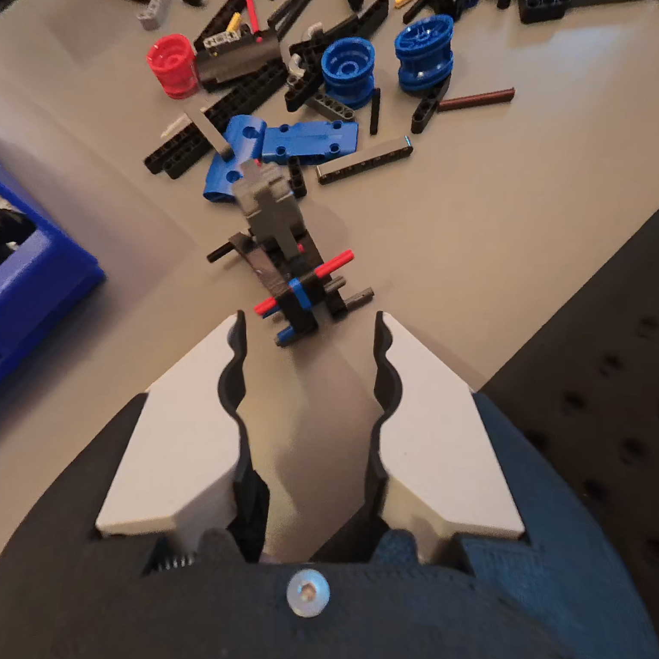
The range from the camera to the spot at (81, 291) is 19.8 centimeters.
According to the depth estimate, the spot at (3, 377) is 19.1 centimeters from the camera.
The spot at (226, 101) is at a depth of 23.2 centimeters.
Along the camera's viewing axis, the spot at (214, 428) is 7.8 centimeters out.
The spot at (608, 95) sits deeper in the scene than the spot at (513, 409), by 6.0 centimeters.
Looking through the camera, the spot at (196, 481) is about 6.5 centimeters away.
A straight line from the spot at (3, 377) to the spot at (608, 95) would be 37.3 centimeters long.
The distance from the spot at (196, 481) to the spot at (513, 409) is 12.7 centimeters.
